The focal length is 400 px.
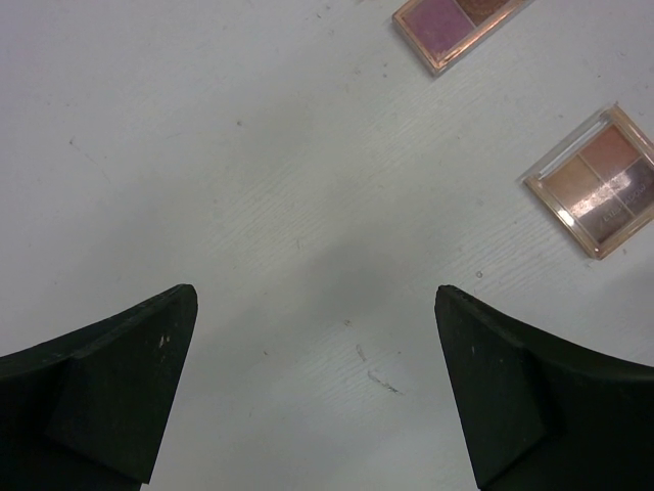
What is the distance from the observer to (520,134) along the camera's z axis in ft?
0.825

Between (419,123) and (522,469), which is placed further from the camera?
(419,123)

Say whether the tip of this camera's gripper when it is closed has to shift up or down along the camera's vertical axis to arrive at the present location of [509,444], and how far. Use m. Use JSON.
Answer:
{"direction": "down", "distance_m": 0.028}

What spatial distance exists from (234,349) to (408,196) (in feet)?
0.521

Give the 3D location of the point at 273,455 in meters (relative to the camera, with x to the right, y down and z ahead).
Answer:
(-0.040, 0.146, 0.283)

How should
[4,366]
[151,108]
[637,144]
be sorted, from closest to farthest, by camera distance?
1. [4,366]
2. [637,144]
3. [151,108]

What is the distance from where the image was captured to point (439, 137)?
0.257 meters

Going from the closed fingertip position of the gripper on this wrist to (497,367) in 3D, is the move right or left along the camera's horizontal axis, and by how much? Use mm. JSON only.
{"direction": "right", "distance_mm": 47}

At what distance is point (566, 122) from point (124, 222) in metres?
0.303

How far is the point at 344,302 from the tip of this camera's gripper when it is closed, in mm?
123

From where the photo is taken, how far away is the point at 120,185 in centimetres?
28.1

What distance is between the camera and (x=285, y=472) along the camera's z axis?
283 millimetres

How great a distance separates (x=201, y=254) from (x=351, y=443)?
0.550 feet

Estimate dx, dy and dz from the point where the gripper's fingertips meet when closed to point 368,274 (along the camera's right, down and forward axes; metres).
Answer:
(0.032, -0.001, 0.118)

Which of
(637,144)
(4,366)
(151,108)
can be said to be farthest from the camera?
(151,108)

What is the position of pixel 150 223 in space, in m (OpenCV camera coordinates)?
(-0.126, -0.019, 0.280)

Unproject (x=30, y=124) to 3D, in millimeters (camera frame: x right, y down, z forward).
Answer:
(-216, -91, 284)

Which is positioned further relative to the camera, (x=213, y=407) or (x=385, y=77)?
(x=213, y=407)

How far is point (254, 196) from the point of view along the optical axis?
0.891ft

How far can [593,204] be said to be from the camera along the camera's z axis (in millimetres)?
245

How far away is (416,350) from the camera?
0.267 m

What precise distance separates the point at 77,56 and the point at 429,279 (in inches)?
11.38

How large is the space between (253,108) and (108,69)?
0.356ft

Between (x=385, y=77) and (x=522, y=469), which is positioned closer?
(x=522, y=469)

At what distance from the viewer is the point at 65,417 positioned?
0.077 metres

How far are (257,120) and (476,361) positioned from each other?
216 mm

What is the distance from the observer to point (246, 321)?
278 millimetres
